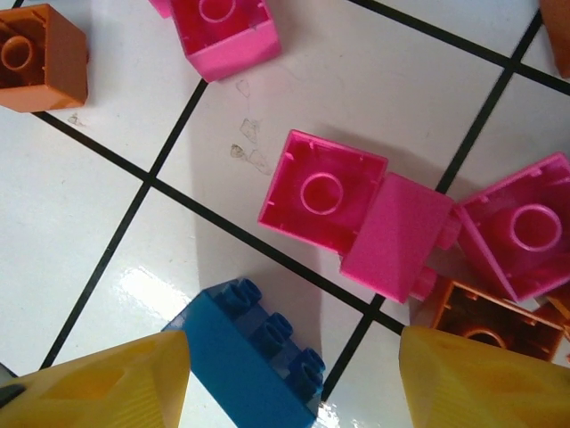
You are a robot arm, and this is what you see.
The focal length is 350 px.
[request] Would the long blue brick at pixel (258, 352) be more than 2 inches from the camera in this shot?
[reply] Yes.
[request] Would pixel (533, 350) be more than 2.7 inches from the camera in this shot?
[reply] Yes.
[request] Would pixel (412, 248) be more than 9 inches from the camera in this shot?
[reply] No.
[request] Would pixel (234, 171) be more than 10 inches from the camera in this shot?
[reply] No.
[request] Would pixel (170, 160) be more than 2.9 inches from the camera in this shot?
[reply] Yes.
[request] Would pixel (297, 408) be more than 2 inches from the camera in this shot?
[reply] Yes.
